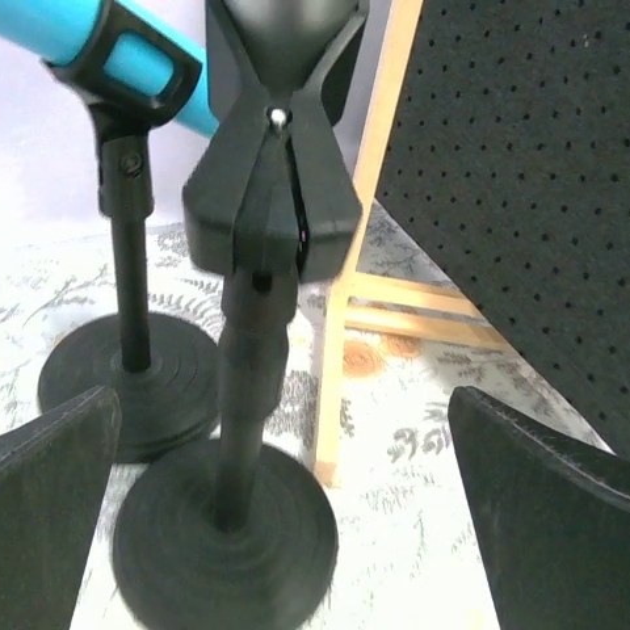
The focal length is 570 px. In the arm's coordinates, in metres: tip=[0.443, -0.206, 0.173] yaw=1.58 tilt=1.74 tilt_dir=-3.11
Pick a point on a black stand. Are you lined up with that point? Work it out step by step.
Black stand: at (139, 353)
Going straight down, the gripper lands at: (287, 392)
Gap right in the image ~ -0.070 m
Gap up in the image ~ 0.131 m
Image right, in the arm's axes = (cos(yaw), sin(yaw)) = (cos(1.58), sin(1.58)) = (-0.009, 1.000)
Image up, in the arm's axes = (-sin(yaw), cos(yaw)) = (-1.000, -0.009)
Move = gap right * image right + gap up * image up = -0.070 * (-0.009, 1.000) + 0.131 * (-1.000, -0.009) = (-0.130, -0.071) m
Goal = tip + move = (0.443, -0.206) + (-0.130, -0.071) = (0.313, -0.277) m
Distance to move = sqrt((-0.130)**2 + (-0.071)**2) = 0.148 m
Lined up (within 0.02 m)? 0.148 >= 0.02, so no
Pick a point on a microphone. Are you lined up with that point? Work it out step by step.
Microphone: at (32, 32)
Going straight down, the gripper lands at: (287, 392)
Gap right in the image ~ -0.087 m
Gap up in the image ~ 0.086 m
Image right, in the arm's axes = (cos(yaw), sin(yaw)) = (cos(1.58), sin(1.58)) = (-0.009, 1.000)
Image up, in the arm's axes = (-sin(yaw), cos(yaw)) = (-1.000, -0.009)
Move = gap right * image right + gap up * image up = -0.087 * (-0.009, 1.000) + 0.086 * (-1.000, -0.009) = (-0.085, -0.088) m
Goal = tip + move = (0.443, -0.206) + (-0.085, -0.088) = (0.358, -0.294) m
Distance to move = sqrt((-0.085)**2 + (-0.088)**2) = 0.122 m
Lined up (within 0.02 m)? 0.122 >= 0.02, so no
